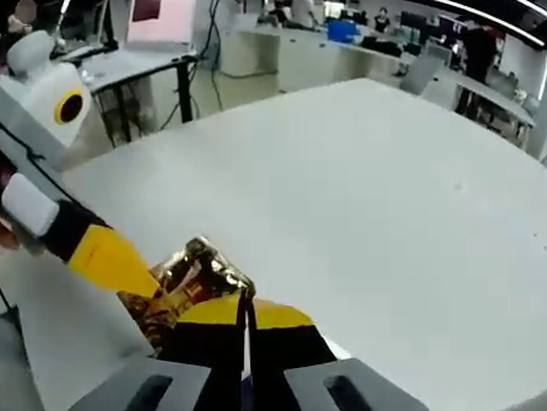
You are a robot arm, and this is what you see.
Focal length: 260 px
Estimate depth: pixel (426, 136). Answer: 1.7 feet
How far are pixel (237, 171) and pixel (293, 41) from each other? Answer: 8.8 feet
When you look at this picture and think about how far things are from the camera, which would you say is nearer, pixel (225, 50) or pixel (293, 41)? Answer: Pixel (293, 41)
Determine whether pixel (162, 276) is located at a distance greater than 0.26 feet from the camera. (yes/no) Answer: Yes
